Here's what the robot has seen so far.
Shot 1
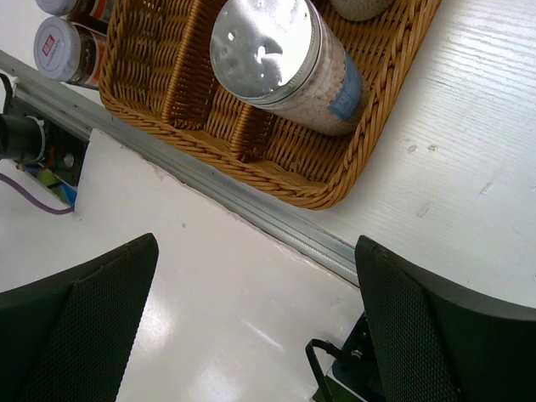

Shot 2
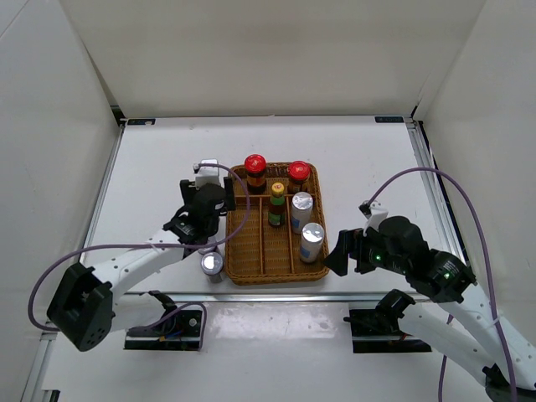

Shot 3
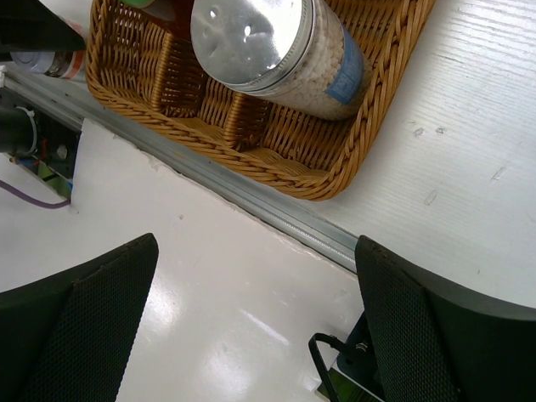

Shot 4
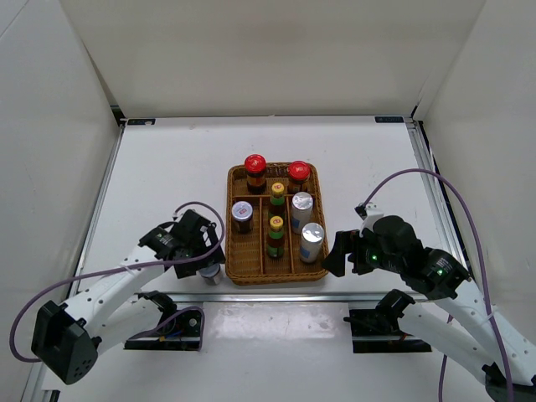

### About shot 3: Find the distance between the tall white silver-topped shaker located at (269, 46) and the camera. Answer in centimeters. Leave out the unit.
13.6

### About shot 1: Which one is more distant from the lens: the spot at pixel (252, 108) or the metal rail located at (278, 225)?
metal rail located at (278, 225)

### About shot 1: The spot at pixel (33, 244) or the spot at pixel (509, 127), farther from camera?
spot at pixel (33, 244)

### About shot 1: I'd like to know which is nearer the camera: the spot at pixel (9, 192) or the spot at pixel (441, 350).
spot at pixel (441, 350)

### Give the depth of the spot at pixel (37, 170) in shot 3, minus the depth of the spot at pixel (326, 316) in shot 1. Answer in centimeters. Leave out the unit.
18.2

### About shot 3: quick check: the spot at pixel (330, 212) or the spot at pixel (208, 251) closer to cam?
spot at pixel (330, 212)

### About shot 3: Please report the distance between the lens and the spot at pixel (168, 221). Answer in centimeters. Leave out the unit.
38.6

